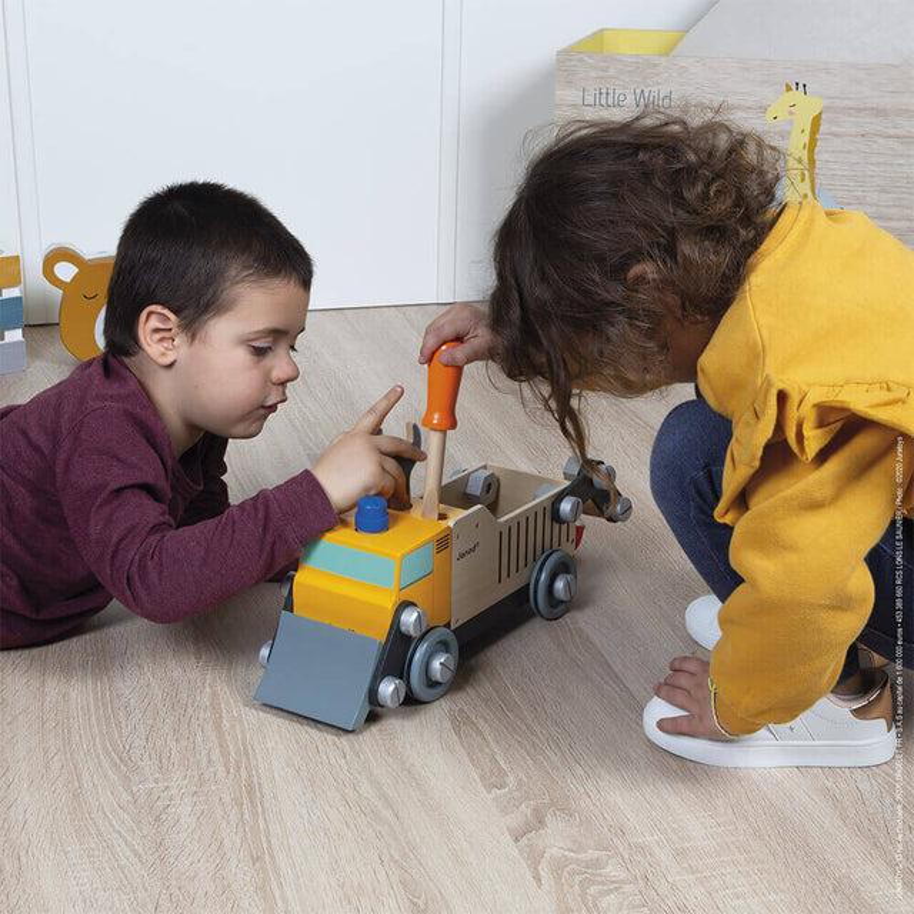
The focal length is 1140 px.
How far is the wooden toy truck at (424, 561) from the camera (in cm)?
90.7
